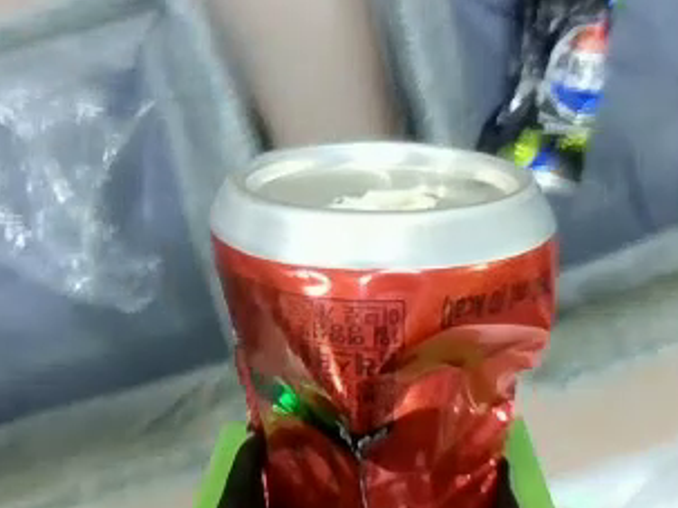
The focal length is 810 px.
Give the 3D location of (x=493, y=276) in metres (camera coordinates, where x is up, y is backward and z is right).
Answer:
(-0.003, -0.106, 0.020)

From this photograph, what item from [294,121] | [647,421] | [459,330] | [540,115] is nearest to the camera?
[459,330]

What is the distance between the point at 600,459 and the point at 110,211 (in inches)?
12.34

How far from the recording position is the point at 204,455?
0.359 metres

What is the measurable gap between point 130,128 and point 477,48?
178 millimetres

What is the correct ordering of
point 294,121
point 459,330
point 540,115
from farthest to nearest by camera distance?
point 294,121
point 540,115
point 459,330

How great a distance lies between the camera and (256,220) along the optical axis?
10.8cm

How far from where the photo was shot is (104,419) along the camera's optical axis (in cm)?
41.7

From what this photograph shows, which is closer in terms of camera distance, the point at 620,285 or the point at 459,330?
the point at 459,330

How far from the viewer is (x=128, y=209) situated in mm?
400

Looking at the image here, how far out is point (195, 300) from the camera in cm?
41.3

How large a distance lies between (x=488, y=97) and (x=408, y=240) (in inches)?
12.55

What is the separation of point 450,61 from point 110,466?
0.259 metres

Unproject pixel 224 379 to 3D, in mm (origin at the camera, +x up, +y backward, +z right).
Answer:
(-65, -416, -59)

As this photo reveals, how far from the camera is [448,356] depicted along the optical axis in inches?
4.23

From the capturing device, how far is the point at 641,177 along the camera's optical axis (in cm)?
42.1

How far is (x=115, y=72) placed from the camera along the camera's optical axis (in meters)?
0.383

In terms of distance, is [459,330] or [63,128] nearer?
[459,330]

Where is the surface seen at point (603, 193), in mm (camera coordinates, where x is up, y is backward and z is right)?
(32, -420, 142)

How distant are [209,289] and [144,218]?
0.049 meters

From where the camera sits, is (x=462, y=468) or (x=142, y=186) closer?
(x=462, y=468)

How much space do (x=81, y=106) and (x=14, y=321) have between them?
119 millimetres

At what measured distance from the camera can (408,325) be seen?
10.3cm
